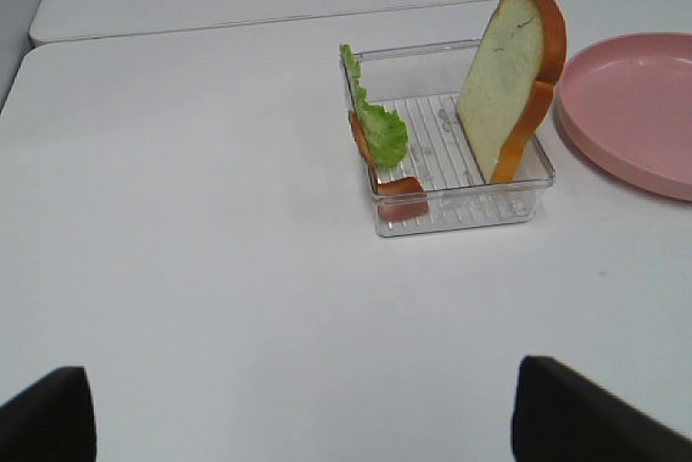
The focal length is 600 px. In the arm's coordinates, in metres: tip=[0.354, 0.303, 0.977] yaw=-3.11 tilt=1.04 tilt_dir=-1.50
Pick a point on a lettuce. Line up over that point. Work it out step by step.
Lettuce: at (384, 128)
Spot straight below the gripper: below the picture
Error right in the picture ≈ 0.061 m
Error up in the picture ≈ 0.331 m
Picture right, in the arm's axes = (cos(yaw), sin(yaw)) = (cos(-3.11), sin(-3.11)) = (-1.000, -0.032)
Picture up, in the arm's axes = (-sin(yaw), cos(yaw)) = (0.032, -1.000)
Move = error right · picture right + error up · picture up = 0.061 · (-1.000, -0.032) + 0.331 · (0.032, -1.000) = (-0.050, -0.333) m
Goal = tip + move = (0.354, 0.303) + (-0.050, -0.333) = (0.304, -0.030) m
Length of the move = √((-0.050)² + (-0.333)²) = 0.337 m
Lined up before the move (within 0.02 m)? 0.337 ≥ 0.02, so no
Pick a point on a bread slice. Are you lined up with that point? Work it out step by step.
Bread slice: at (503, 104)
Spot straight below the gripper: below the picture
Error right in the picture ≈ 0.149 m
Error up in the picture ≈ 0.323 m
Picture right, in the arm's axes = (cos(yaw), sin(yaw)) = (cos(-3.11), sin(-3.11)) = (-1.000, -0.032)
Picture up, in the arm's axes = (-sin(yaw), cos(yaw)) = (0.032, -1.000)
Move = error right · picture right + error up · picture up = 0.149 · (-1.000, -0.032) + 0.323 · (0.032, -1.000) = (-0.139, -0.328) m
Goal = tip + move = (0.354, 0.303) + (-0.139, -0.328) = (0.215, -0.025) m
Length of the move = √((-0.139)² + (-0.328)²) = 0.356 m
Lined up (within 0.02 m)? 0.356 ≥ 0.02, so no
